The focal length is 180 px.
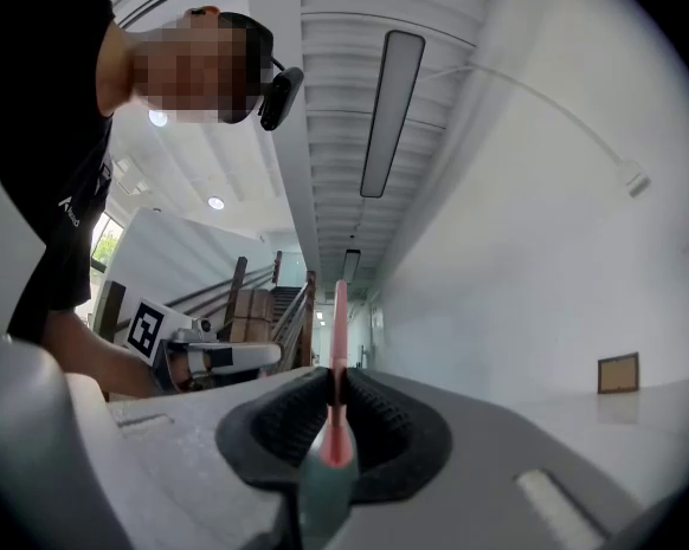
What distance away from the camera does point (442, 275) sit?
4.817 feet

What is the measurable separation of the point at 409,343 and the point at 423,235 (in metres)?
1.311

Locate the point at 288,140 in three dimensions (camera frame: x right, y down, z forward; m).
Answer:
(-0.464, -1.142, 1.260)

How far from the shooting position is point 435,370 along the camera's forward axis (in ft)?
4.699

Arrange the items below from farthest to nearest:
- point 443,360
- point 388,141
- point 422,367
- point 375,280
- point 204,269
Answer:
point 375,280, point 204,269, point 422,367, point 443,360, point 388,141

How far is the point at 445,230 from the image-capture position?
4.634 ft

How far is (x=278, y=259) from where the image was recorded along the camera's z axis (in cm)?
606.2

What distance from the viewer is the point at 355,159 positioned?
1.645 metres

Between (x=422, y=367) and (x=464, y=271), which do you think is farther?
(x=422, y=367)

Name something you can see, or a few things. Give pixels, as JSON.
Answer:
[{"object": "stick", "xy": [339, 331]}]

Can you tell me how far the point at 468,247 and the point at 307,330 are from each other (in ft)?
8.979

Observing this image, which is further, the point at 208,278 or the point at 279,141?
the point at 208,278

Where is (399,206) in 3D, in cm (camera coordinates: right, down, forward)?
(73.0, -90.8, 223.4)

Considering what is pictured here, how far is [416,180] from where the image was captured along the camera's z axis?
1.842m

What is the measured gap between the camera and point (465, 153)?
104.4 cm

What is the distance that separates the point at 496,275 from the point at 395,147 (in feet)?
3.630

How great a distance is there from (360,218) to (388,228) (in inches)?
19.99

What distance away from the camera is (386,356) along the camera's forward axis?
9.937 ft
